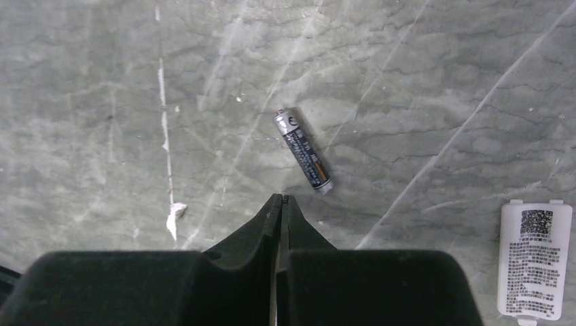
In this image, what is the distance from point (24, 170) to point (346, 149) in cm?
23.2

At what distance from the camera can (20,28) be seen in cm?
16.2

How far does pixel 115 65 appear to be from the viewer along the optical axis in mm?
154

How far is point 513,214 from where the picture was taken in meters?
0.125

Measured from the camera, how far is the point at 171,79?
148 mm

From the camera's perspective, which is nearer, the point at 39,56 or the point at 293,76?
the point at 293,76

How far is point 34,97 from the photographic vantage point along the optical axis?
0.180m

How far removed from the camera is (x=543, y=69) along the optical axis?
0.340 feet

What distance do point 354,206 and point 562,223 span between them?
0.278 feet

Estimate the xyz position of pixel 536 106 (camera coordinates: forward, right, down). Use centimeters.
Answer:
(10.8, 9.0, -2.1)

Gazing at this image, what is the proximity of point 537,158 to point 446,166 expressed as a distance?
3.3cm

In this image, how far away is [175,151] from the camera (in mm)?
165

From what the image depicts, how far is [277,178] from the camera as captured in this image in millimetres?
153

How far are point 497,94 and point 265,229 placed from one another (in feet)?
0.327

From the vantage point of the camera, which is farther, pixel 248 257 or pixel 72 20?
pixel 72 20

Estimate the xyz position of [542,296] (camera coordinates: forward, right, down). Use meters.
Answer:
(0.134, 0.115, 0.062)

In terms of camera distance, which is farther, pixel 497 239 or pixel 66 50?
pixel 66 50

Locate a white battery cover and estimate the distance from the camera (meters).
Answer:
(534, 259), 0.129 meters
